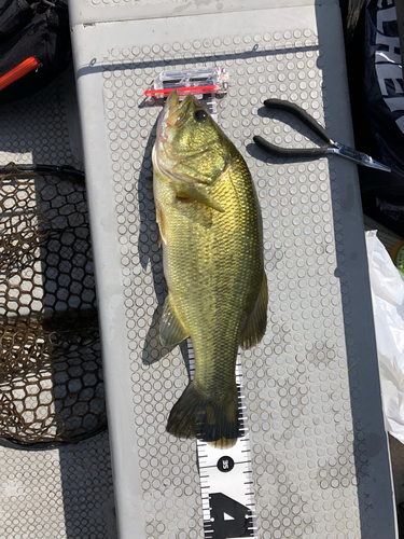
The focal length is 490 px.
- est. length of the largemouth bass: 32 centimetres.
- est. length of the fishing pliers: 14 centimetres.
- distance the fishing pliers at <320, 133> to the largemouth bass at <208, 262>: 18 centimetres.
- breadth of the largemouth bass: 9 centimetres.
